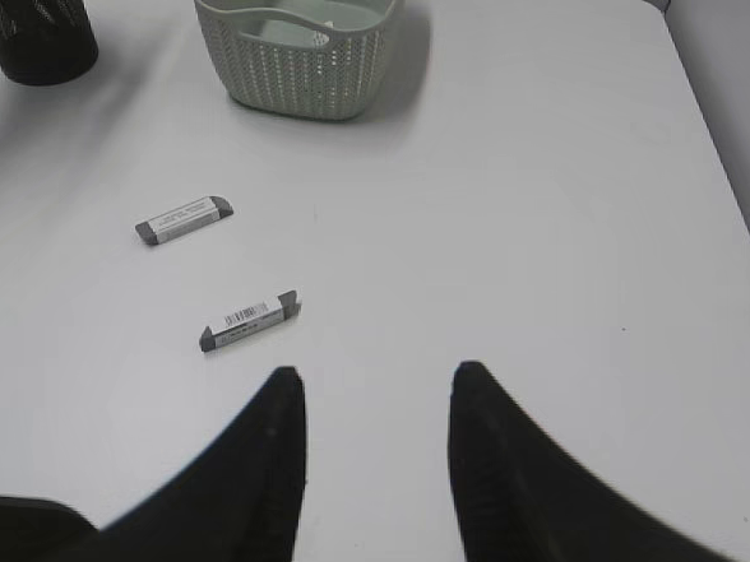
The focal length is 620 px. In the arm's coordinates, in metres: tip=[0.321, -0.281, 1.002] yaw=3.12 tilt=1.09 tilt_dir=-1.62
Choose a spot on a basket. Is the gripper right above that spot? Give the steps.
Basket: pixel (301, 57)
Going straight down, the gripper lands: below the image
Offset right in the image: about -0.044 m
Offset up in the image: about 0.350 m
Image right, in the arm's axes = (cos(yaw), sin(yaw)) = (cos(3.12), sin(3.12)) = (-1.000, 0.022)
Image up, in the arm's axes = (-sin(yaw), cos(yaw)) = (-0.022, -1.000)
Move = offset right * image right + offset up * image up = -0.044 * (-1.000, 0.022) + 0.350 * (-0.022, -1.000) = (0.036, -0.351) m
Target = tip + move = (0.321, -0.281) + (0.036, -0.351) = (0.357, -0.632) m
Distance to move = sqrt(0.036^2 + (-0.351)^2) = 0.353 m
Lined up (within 0.02 m)? 0.353 >= 0.02, so no
